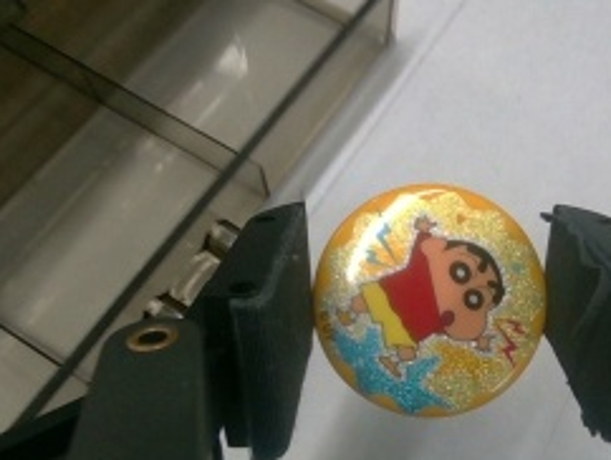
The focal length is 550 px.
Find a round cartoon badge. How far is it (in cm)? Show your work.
Position in the image: (430, 296)
Opposite edges: (314, 300), (544, 300)
Size in the image = 544 - 314 = 230 px
True size ≈ 4.4 cm
Distance = focal length · true size / size in the image = 550 · 4.4 / 230 = 10.5 cm
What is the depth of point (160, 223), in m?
0.163
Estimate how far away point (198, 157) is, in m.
0.172
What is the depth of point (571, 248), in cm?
9.7
